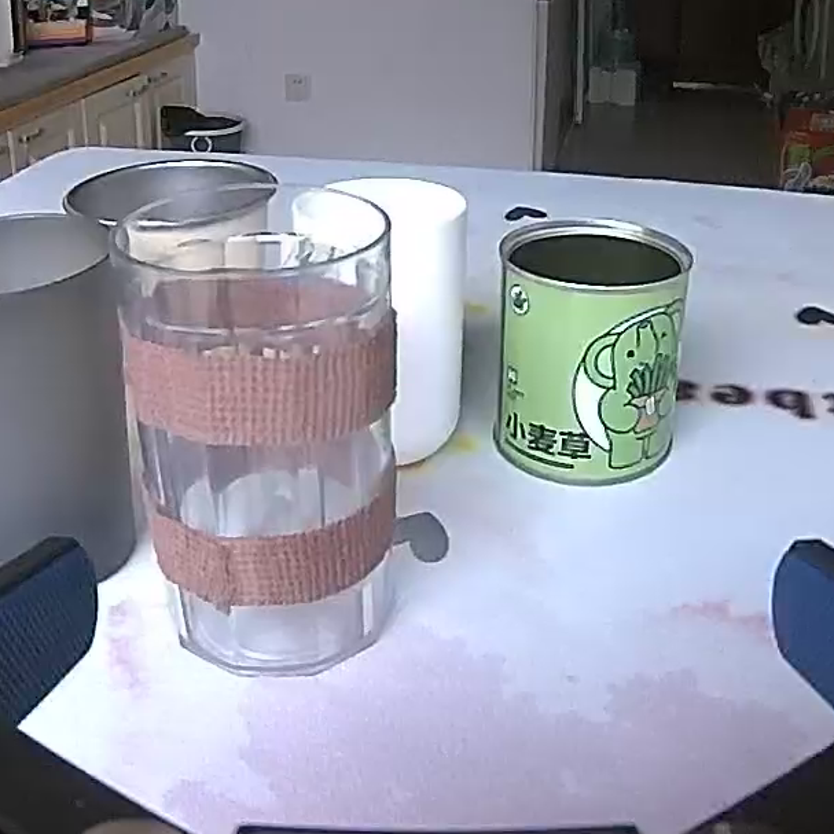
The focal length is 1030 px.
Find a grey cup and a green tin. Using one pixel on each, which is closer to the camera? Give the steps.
Grey cup: at (19, 393), depth ≈ 26.8 cm
Green tin: at (596, 352), depth ≈ 34.8 cm
Compare the depths: 26.8 < 34.8
Closer to the camera: grey cup
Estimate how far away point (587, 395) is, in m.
0.354
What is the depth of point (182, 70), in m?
2.910
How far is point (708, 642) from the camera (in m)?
0.287
